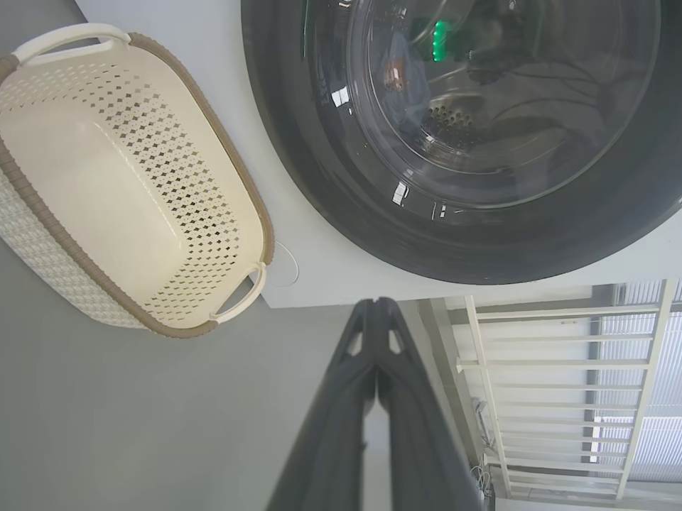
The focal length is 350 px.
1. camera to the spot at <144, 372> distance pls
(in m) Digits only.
0.446
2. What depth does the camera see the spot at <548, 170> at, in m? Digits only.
0.348
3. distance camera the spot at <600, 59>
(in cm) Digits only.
27.8
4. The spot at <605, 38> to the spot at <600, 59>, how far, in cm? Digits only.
1.7
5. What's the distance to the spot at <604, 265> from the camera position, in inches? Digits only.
15.0
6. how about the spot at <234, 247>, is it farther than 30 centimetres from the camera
yes
